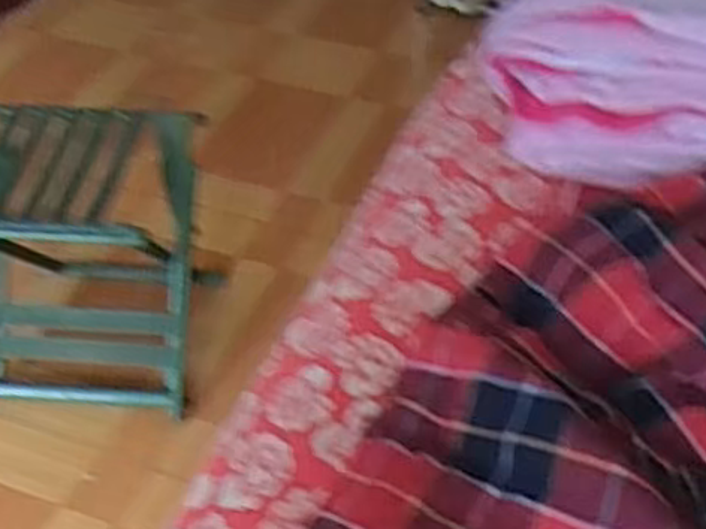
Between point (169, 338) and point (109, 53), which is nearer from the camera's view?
point (169, 338)

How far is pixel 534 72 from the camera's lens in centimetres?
120.0

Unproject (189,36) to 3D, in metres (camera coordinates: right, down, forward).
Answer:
(-0.363, -0.505, 2.174)

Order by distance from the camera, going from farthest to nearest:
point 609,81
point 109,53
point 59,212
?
point 109,53 > point 59,212 > point 609,81

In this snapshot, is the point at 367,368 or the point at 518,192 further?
the point at 518,192

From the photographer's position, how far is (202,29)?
2.203 m

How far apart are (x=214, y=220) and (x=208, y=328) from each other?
0.711 feet

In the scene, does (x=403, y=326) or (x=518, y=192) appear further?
(x=518, y=192)

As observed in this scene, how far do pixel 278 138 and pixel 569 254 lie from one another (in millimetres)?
1044

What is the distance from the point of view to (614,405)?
93.9 centimetres

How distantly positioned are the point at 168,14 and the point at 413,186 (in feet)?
4.014

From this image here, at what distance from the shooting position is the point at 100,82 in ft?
6.615

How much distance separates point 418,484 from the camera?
84.7 cm

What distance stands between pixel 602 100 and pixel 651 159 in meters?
0.090

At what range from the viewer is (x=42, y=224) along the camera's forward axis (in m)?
1.338

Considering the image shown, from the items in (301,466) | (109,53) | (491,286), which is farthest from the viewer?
(109,53)

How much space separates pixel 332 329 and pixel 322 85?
43.50 inches

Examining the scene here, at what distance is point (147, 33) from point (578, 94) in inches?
49.78

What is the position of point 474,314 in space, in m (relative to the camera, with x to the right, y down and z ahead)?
(0.125, 0.052, 1.023)

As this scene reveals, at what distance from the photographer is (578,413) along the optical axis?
86.8 cm

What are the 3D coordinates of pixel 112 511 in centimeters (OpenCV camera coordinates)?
(-34.5, 35.6, 140.5)

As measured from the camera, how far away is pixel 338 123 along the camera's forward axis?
201.4 centimetres

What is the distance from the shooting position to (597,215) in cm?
101.7
